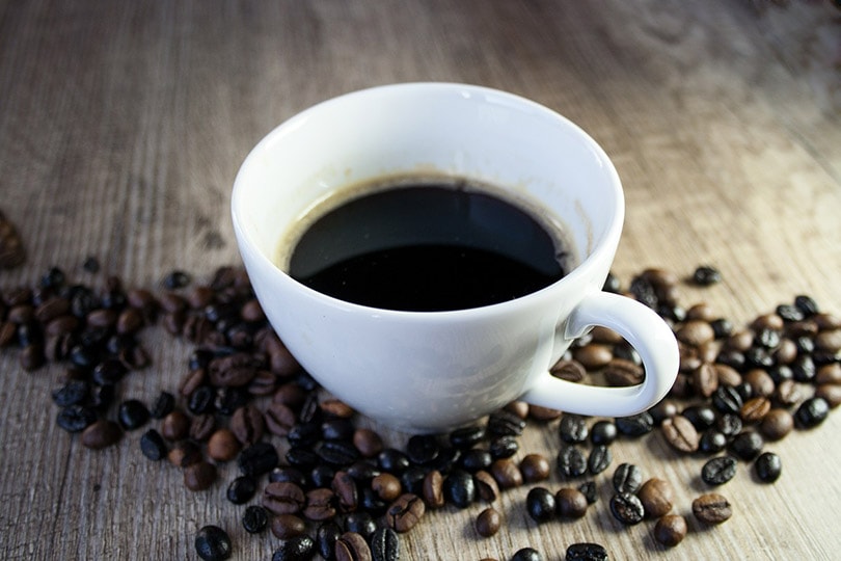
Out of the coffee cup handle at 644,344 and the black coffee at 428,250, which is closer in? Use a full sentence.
Looking at the coffee cup handle at 644,344 and the black coffee at 428,250, what sits nearer the lens is the coffee cup handle.
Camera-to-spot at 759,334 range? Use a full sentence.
The camera is separated from the spot at 759,334 by 35.1 cm.
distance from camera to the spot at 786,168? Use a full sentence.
The camera sees the spot at 786,168 at a depth of 41.8 cm.
